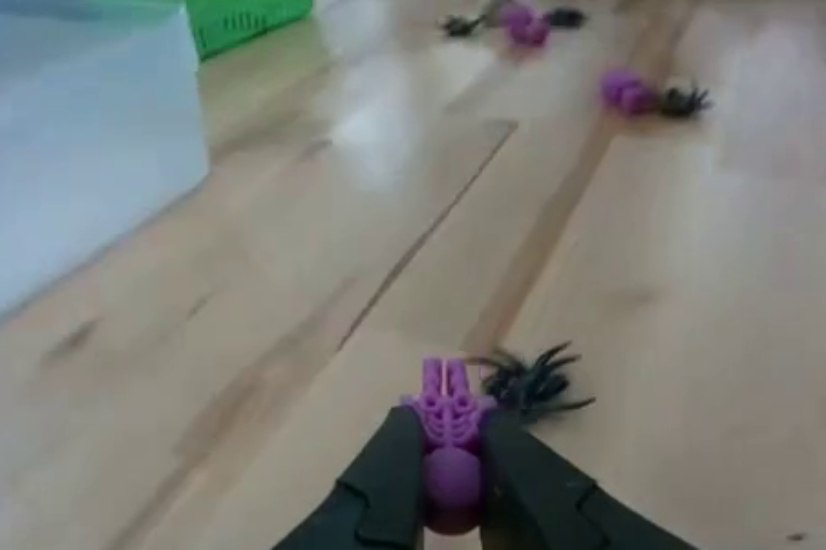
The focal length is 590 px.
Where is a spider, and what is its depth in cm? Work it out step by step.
Pixel: (680, 101)
Edge pixels: (659, 105), (706, 97)
Apparent span = √((706 - 659)² + (105 - 97)²) = 48 px
True span ≈ 2.2 cm
Distance = focal length × true span / apparent span = 590 × 2.2 / 48 = 27.0 cm
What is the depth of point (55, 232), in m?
0.212
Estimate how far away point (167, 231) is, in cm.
23.7
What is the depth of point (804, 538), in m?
0.123
